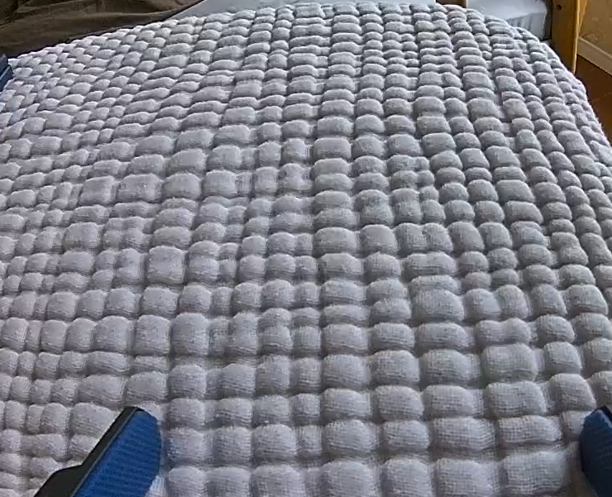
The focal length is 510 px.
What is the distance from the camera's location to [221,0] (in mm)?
1175

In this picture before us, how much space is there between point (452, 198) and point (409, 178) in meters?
0.014

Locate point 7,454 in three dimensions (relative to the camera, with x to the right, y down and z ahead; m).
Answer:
(-0.073, 0.047, 0.100)

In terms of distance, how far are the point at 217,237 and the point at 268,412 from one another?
0.050m

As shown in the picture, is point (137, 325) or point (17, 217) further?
point (17, 217)

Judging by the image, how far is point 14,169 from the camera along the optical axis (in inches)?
6.69

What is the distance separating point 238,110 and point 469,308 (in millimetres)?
102

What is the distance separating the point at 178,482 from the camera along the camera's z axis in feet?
0.306

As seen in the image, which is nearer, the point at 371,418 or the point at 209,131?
the point at 371,418

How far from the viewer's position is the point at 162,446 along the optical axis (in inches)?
3.88

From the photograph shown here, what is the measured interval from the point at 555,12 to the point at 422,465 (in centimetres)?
132.5

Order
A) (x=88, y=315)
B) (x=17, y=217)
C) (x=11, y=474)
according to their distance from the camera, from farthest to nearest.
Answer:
(x=17, y=217) → (x=88, y=315) → (x=11, y=474)

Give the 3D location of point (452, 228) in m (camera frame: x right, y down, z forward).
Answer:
(0.037, -0.005, 0.126)

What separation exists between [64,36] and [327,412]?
4.198 feet

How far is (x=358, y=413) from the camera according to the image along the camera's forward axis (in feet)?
0.322

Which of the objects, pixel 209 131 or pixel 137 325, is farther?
pixel 209 131

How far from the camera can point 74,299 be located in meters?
0.125

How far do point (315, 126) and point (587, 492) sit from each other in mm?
127

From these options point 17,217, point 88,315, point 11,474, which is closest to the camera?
point 11,474

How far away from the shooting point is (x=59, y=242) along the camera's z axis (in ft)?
0.458

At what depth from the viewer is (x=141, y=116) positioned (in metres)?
0.174

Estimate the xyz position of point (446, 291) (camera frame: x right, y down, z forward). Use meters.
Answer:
(0.032, 0.010, 0.114)

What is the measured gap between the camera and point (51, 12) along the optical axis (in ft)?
3.706
